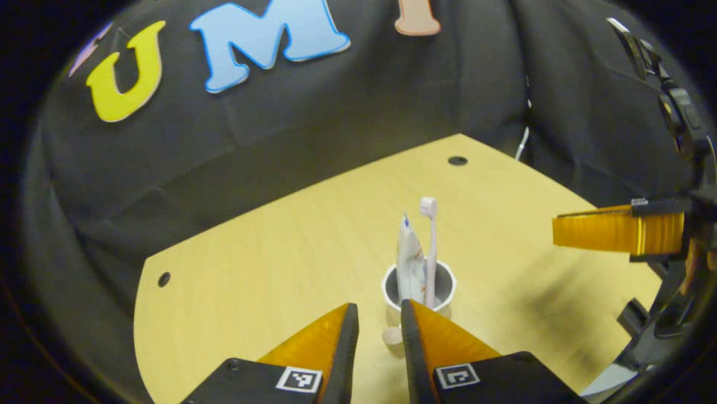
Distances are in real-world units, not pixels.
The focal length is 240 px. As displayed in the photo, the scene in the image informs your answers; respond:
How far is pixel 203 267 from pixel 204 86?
20.05 inches

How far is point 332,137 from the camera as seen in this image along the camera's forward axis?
60.7cm

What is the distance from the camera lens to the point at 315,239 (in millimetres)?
490

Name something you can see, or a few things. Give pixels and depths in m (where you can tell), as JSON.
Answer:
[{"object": "table", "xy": [256, 247], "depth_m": 0.511}, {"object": "cup", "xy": [446, 291]}]

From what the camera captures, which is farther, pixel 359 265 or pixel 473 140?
pixel 473 140

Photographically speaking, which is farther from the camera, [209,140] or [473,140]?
[473,140]

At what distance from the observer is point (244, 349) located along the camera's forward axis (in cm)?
30.1

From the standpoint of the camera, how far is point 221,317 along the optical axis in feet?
1.207

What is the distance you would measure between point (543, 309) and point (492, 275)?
11.4 cm

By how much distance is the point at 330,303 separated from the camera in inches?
13.93

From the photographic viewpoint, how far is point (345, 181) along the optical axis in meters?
0.640

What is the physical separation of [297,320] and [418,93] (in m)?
0.702

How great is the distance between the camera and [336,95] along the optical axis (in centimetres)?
54.5

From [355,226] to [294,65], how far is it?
453 millimetres

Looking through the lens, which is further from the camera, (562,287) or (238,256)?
(238,256)

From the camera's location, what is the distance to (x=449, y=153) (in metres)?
0.636

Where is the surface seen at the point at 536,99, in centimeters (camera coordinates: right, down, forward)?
(61.2, -41.5, 57.0)

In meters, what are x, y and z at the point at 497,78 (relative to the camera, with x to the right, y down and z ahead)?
(0.488, -0.510, 0.627)
